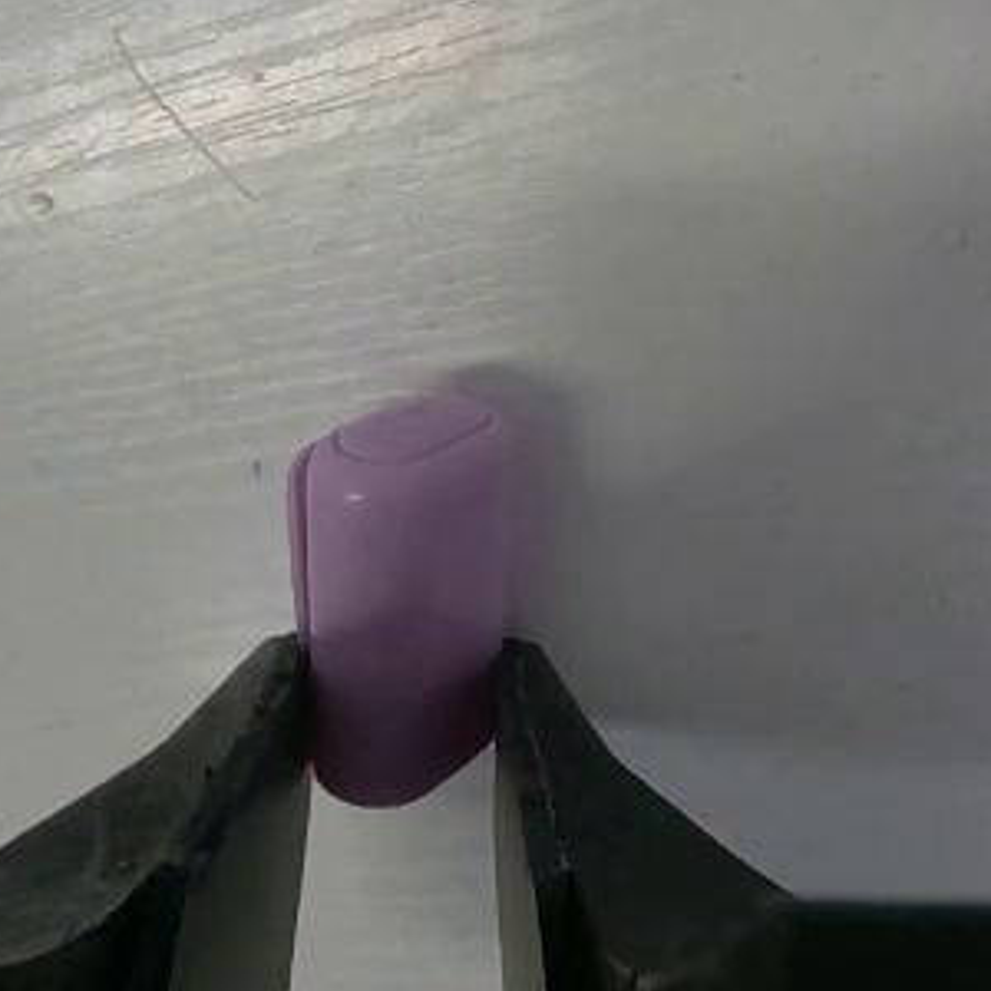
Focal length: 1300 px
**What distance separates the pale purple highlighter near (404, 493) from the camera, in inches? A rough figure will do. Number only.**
5

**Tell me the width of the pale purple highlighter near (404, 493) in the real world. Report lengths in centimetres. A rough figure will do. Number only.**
2

